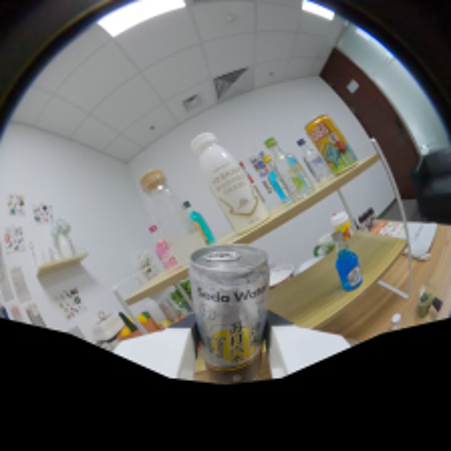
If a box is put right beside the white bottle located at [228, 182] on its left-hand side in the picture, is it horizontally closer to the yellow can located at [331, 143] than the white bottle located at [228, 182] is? no
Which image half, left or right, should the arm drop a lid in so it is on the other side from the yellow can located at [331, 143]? left
